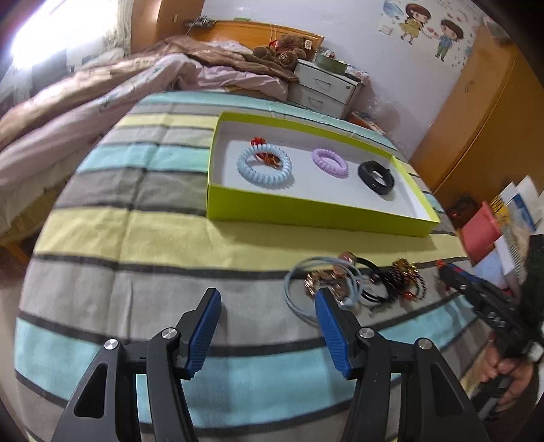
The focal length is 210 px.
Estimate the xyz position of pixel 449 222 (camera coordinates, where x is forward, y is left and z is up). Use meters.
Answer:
(0.294, -0.350, 0.030)

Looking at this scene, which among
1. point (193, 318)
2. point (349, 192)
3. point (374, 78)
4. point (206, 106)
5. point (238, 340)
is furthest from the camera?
point (374, 78)

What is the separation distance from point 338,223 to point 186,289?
13.7 cm

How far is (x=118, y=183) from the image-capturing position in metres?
0.150

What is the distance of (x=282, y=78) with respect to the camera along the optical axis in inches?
38.47

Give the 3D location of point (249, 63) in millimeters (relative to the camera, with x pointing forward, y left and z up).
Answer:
(872, 114, 984)

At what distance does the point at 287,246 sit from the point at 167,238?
91 mm

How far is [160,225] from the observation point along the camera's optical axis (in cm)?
14.2

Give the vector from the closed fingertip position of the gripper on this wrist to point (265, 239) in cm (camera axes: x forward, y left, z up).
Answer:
(3.1, 0.3, 3.3)

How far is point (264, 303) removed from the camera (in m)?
0.133

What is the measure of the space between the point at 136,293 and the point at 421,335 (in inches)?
9.32

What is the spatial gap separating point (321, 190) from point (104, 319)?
0.225 meters

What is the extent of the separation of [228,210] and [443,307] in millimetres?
254

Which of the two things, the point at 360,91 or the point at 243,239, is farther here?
the point at 360,91

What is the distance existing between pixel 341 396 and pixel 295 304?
0.075m

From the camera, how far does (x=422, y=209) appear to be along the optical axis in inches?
9.32

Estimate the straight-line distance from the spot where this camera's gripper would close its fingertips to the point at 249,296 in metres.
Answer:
0.014

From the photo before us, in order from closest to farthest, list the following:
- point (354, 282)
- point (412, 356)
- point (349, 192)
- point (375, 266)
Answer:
point (412, 356), point (354, 282), point (375, 266), point (349, 192)

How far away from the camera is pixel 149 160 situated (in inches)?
7.02

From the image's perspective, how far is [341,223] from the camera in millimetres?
181

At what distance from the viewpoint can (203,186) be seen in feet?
0.581

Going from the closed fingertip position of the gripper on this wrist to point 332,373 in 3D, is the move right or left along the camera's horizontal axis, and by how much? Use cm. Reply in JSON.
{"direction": "right", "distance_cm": 4.1}

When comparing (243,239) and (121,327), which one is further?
(243,239)

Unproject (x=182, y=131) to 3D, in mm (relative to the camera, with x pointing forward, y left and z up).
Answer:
(227, 112, 137)

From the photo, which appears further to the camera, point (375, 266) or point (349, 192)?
point (349, 192)

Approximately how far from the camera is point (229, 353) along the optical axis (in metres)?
0.107

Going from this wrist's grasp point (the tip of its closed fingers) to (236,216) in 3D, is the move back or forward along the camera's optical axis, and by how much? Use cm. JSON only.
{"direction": "forward", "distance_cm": 2.8}
